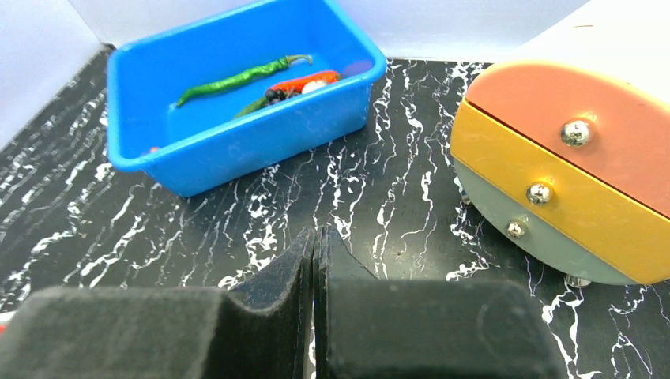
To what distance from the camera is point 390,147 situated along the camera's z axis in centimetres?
54.8

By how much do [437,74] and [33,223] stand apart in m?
0.736

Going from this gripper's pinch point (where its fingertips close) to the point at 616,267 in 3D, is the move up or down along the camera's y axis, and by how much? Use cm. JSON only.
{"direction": "down", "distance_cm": 5.0}

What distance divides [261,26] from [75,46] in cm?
51.3

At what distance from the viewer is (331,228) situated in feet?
1.565

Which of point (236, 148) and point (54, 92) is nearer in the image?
point (236, 148)

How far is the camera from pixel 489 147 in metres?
0.346

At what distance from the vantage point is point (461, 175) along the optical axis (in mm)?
416

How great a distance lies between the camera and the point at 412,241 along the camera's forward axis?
17.81 inches

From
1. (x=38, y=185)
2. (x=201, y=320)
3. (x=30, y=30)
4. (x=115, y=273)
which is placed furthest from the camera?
(x=30, y=30)

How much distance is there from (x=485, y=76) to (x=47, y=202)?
68.9 centimetres

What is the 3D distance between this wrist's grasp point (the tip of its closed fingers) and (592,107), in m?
0.234

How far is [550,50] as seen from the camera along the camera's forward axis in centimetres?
26.7

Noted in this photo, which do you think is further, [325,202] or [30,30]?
[30,30]

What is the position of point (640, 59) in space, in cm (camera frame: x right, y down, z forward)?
(20.8, -9.1, 23.1)

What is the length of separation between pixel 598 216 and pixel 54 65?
1034mm

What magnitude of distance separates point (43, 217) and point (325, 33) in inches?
22.61

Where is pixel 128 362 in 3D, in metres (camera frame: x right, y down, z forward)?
(-0.018, 0.015, 0.029)

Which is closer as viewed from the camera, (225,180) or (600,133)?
(600,133)

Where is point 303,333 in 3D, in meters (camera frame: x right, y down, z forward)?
(-0.010, 0.042, 0.103)

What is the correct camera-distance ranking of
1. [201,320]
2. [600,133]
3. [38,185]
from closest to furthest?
[201,320], [600,133], [38,185]

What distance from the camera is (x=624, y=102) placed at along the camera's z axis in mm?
229

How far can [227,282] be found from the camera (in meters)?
0.451

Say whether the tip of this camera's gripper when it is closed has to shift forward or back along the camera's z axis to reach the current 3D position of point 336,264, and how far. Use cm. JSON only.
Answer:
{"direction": "back", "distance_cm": 4.9}

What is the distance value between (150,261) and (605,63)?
21.52 inches

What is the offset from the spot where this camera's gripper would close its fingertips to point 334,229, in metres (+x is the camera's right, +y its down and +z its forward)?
(0.007, 0.033, 0.327)

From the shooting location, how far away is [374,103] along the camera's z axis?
2.005 feet
